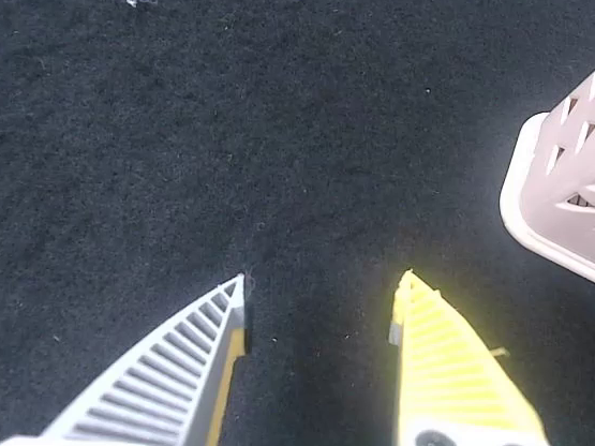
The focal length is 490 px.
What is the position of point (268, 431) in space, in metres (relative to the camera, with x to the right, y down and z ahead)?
(-0.009, 0.067, 0.157)

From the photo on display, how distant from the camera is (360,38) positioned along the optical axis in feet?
0.734

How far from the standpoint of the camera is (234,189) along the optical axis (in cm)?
18.5

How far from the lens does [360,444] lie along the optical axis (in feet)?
0.530

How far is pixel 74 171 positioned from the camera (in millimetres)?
175

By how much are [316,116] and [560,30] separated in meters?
0.145

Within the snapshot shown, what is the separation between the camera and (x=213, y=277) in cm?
17.1

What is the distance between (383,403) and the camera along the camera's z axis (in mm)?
167

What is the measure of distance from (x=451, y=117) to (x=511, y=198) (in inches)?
1.78

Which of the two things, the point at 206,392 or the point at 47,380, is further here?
the point at 47,380

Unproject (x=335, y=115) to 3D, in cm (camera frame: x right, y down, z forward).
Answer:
(1.6, -4.6, 20.5)

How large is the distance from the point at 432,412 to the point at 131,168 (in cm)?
13.6

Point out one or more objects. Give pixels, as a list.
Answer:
- basket [580,193]

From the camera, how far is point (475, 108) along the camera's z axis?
0.725 ft

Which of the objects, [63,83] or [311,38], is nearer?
[63,83]

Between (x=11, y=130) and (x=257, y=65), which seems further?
(x=257, y=65)

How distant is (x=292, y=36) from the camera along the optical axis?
0.710 ft

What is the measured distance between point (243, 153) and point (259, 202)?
0.069ft
